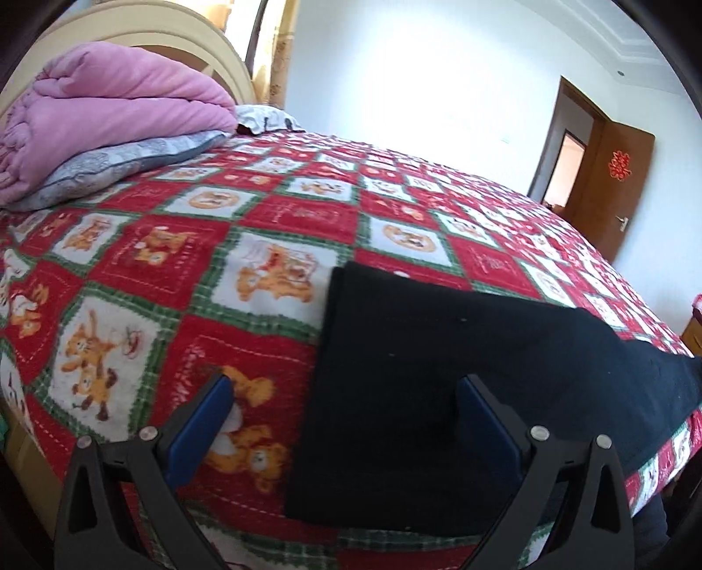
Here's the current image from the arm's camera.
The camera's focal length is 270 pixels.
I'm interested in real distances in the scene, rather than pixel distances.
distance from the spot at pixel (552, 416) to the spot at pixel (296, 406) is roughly 5.2 inches
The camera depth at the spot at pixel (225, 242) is 7.0 inches.
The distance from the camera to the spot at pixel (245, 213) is 8.5 inches.
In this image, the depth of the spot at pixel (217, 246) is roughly 6.8 inches.
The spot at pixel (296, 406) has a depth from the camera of 4.3 inches.
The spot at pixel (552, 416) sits 3.9 inches from the camera.
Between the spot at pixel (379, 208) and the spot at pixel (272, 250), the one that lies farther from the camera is the spot at pixel (379, 208).
